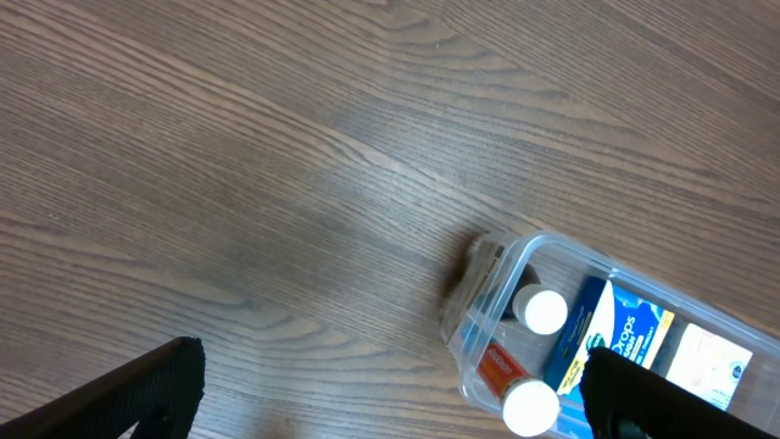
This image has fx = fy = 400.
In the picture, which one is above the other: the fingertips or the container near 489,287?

the container near 489,287

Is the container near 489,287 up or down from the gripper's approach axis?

down

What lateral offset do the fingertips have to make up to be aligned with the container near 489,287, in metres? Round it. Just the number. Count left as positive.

-0.07

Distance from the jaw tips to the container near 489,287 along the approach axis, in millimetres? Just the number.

179

